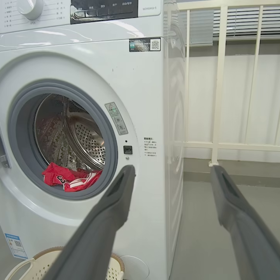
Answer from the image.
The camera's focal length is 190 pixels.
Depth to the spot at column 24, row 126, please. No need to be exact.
0.61 meters from the camera.

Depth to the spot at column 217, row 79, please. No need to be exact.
1.22 meters from the camera.

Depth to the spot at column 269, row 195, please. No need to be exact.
1.02 meters from the camera.

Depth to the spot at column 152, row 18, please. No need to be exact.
0.39 meters from the camera.

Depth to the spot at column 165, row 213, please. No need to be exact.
0.48 meters from the camera.

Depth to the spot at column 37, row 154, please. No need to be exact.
0.67 meters from the camera.

